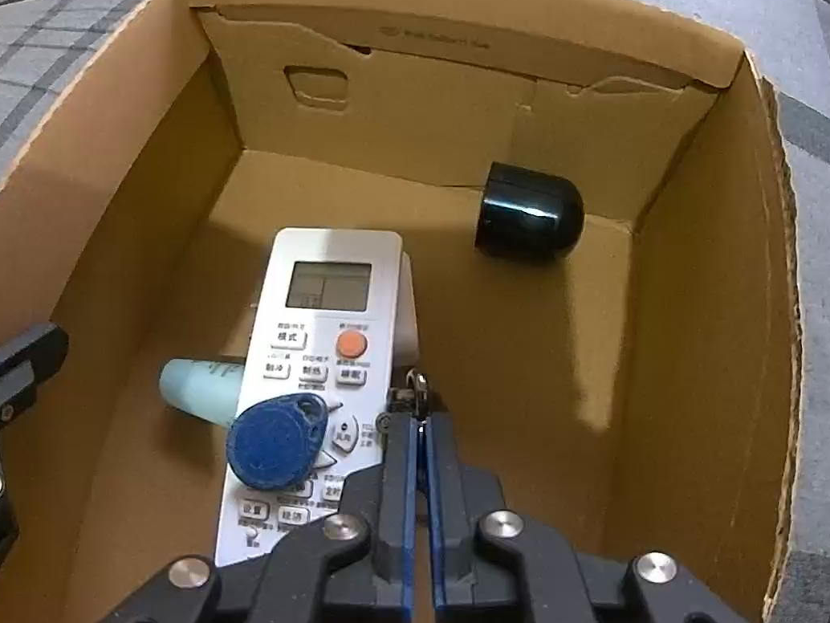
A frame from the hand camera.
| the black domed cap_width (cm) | 4 |
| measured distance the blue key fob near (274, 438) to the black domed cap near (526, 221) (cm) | 12 |
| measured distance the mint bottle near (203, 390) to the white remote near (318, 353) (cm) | 5 |
